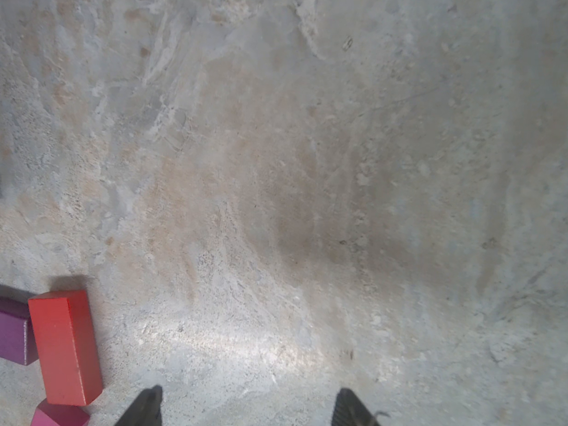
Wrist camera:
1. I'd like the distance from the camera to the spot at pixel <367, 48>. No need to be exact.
14cm
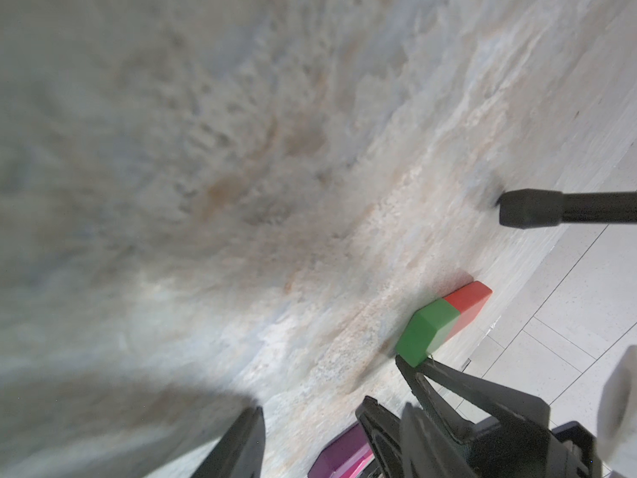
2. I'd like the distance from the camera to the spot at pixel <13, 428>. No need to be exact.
5cm
